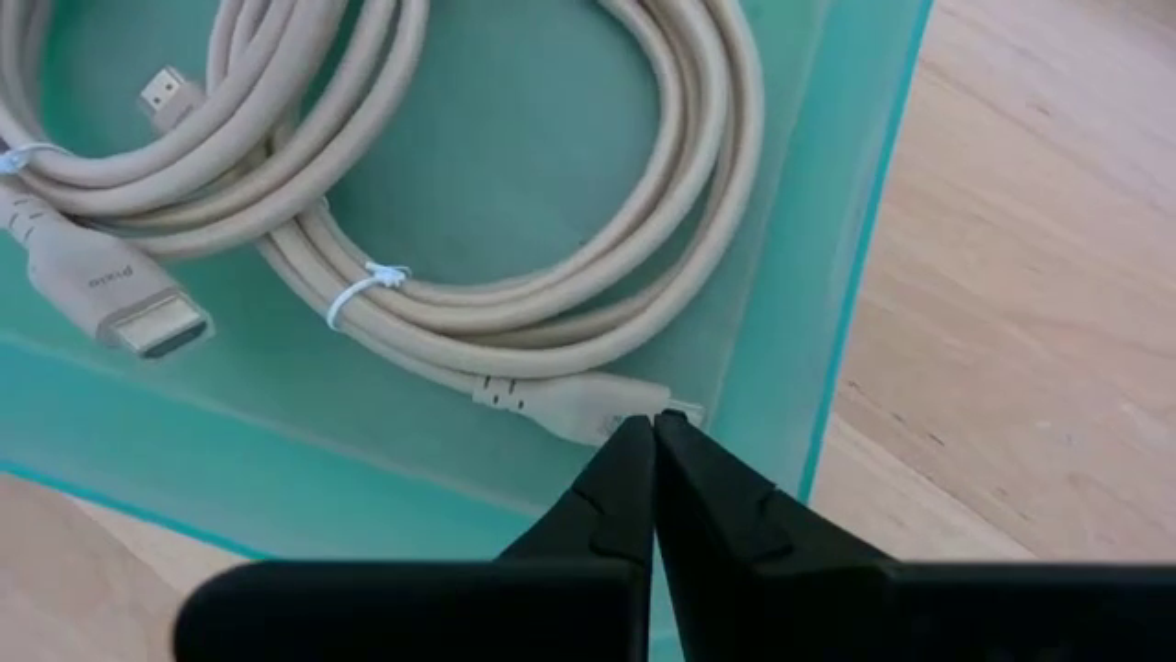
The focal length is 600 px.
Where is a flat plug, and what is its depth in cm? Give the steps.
Position in the image: (111, 302)
Endpoints: (64, 313), (119, 237)
Apparent size = √((119 − 64)² + (313 − 237)²) = 94 px
Actual size ≈ 1.9 cm
Distance = focal length × actual size / apparent size = 600 × 1.9 / 94 = 12.1 cm
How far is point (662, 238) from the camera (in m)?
0.14
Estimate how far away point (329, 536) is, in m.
0.16
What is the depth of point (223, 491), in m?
0.16
